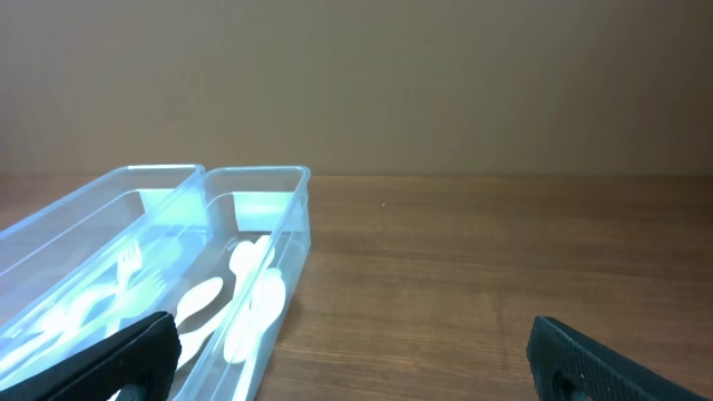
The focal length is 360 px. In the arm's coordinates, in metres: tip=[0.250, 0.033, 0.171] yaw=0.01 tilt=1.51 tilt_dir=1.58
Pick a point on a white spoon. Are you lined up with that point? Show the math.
White spoon: at (202, 294)
Spot straight below the gripper: below the picture
Error right in the picture ≈ -0.173 m
Error up in the picture ≈ 0.219 m
Picture right, in the arm's axes = (cos(yaw), sin(yaw)) = (cos(0.01), sin(0.01)) = (1.000, 0.010)
Picture up, in the arm's axes = (-sin(yaw), cos(yaw)) = (-0.010, 1.000)
Move = error right × picture right + error up × picture up = -0.173 × (1.000, 0.010) + 0.219 × (-0.010, 1.000) = (-0.175, 0.217) m
New position = tip + move = (0.250, 0.033) + (-0.175, 0.217) = (0.075, 0.250) m
Length of the move = √((-0.175)² + 0.217²) = 0.279 m
Lined up (within 0.02 m)? 0.279 ≥ 0.02, so no
